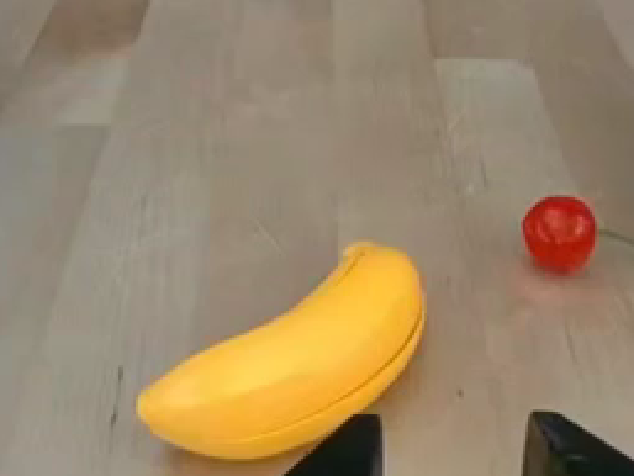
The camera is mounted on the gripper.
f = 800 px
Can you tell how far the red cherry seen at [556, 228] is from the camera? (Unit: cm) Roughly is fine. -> roughly 27 cm
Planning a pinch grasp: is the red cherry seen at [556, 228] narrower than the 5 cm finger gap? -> yes
